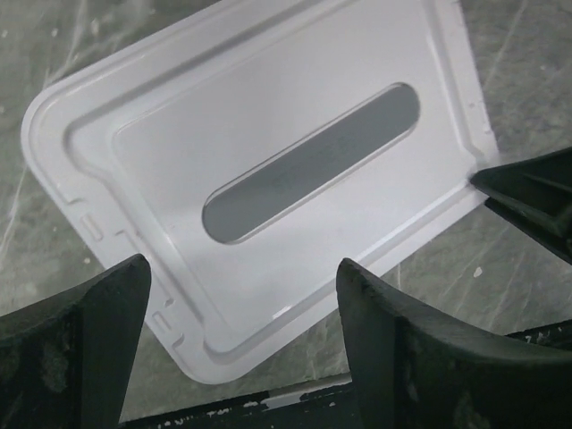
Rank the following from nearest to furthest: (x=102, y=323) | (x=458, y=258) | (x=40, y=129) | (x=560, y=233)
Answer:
1. (x=102, y=323)
2. (x=40, y=129)
3. (x=560, y=233)
4. (x=458, y=258)

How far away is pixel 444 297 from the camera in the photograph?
0.35 m

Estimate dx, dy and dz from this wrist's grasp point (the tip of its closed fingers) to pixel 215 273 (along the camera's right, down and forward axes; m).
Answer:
(-0.030, 0.021, 0.106)

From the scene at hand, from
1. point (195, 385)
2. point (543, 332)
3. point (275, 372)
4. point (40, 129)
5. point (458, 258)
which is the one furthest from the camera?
point (543, 332)

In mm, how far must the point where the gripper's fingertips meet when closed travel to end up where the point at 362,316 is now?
54

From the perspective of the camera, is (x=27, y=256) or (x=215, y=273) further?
(x=215, y=273)

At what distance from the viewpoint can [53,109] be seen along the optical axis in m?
0.20

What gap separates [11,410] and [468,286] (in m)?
0.37

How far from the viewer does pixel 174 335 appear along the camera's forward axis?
244 millimetres

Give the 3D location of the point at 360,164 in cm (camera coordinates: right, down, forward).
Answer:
(5.3, -3.6, 28.2)

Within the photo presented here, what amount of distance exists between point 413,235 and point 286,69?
15.6 cm

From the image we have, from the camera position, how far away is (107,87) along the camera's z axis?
20.5 cm

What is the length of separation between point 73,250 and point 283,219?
13.3 cm

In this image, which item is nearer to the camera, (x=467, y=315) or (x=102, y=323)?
(x=102, y=323)

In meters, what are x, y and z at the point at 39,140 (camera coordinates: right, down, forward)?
(-0.132, -0.040, 0.197)

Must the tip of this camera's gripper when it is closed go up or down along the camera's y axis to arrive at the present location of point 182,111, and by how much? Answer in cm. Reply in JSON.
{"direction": "up", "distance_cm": 7.9}

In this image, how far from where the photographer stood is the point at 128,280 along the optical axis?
12.0 centimetres

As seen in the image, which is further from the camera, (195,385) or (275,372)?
(275,372)

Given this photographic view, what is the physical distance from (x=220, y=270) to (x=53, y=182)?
113 millimetres

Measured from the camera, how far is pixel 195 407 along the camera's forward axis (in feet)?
0.89

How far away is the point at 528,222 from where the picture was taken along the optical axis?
0.30 metres

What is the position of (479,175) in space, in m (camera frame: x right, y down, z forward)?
(0.147, -0.030, 0.305)

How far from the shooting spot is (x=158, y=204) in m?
0.23

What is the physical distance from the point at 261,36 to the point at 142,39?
7.1cm

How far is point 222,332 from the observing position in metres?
0.26

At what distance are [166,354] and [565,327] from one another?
0.42 meters

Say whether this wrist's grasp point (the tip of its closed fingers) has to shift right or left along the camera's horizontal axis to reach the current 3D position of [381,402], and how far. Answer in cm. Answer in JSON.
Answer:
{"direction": "right", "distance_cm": 4.0}
